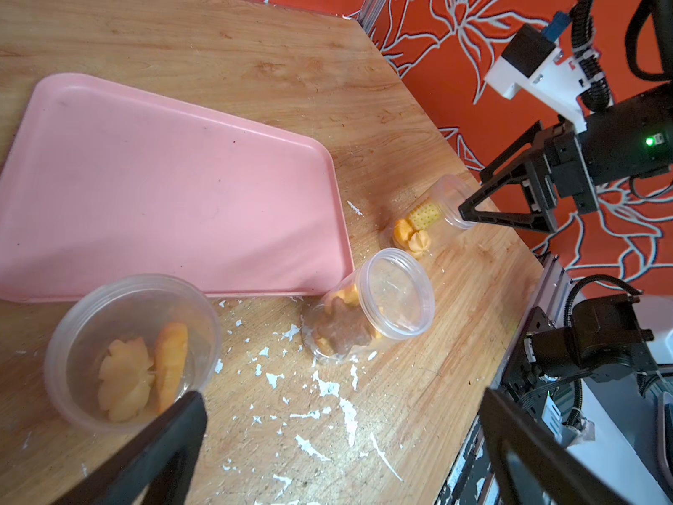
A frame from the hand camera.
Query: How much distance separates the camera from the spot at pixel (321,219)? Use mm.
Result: 365
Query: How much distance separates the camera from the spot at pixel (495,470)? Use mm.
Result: 86
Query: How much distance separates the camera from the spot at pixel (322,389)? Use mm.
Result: 279
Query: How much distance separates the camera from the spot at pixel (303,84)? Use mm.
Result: 476
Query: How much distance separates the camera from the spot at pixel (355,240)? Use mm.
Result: 382
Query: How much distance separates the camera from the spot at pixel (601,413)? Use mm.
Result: 481
